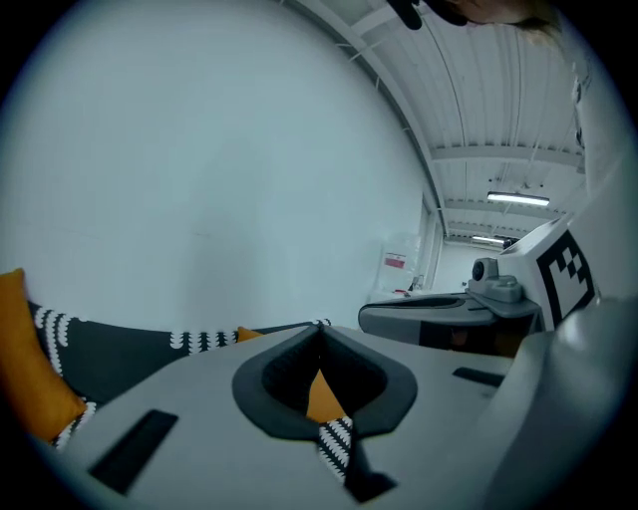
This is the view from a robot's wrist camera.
What's the camera's distance to the spot at pixel <332, 226>? Tell me briefly.
Close to 870 mm.
What's the camera's distance to the spot at pixel <353, 316>? Tell me briefly.
Close to 1167 mm.
What's the camera's distance to the spot at pixel <450, 208>? Tell me briefly.
Close to 2995 mm.
What's the camera's distance to the spot at pixel <199, 293>? Tell me briefly.
Close to 466 mm.
What's the camera's distance to the spot at pixel <285, 162>? Tell me briefly.
Close to 620 mm.
What's the camera's distance to the spot at pixel <241, 289>? Tell me briefly.
Close to 576 mm.
How far from the camera would you say the spot at pixel <418, 179> is? Tell me briefly.
Somewhere near 1898 mm.
How far does the spot at pixel <418, 179> sit from the spot at pixel <353, 316>? Tell me briefly.
2154 mm or so.
